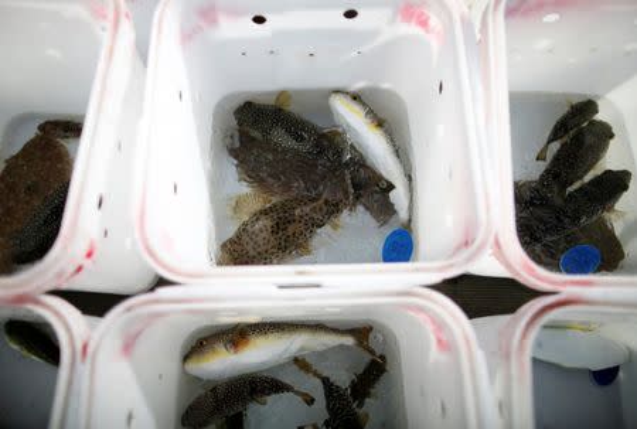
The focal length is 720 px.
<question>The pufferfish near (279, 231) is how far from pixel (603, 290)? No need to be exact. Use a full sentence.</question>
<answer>The segment joining pixel (603, 290) and the pufferfish near (279, 231) has a length of 0.40 m.</answer>
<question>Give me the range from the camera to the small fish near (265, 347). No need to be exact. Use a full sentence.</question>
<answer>The small fish near (265, 347) sits 0.86 m from the camera.</answer>
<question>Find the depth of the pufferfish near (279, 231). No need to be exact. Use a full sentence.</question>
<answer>The pufferfish near (279, 231) sits 0.93 m from the camera.</answer>
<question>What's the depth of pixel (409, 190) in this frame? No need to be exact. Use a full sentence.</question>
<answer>The z-distance from the camera to pixel (409, 190) is 0.95 m.</answer>
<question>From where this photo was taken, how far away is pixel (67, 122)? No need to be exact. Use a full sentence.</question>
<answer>The distance from the camera to pixel (67, 122) is 0.99 m.</answer>
